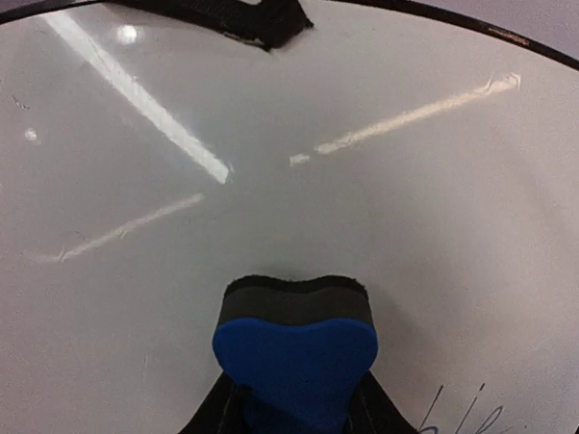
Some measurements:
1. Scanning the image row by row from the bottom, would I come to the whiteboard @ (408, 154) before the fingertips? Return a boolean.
false
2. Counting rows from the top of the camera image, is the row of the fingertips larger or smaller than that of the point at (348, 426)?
smaller
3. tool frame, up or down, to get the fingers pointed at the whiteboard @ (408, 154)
up
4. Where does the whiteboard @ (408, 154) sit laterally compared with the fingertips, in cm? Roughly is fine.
4 to the right
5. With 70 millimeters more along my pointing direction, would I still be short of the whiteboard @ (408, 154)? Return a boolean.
false
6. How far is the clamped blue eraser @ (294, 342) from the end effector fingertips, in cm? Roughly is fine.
4
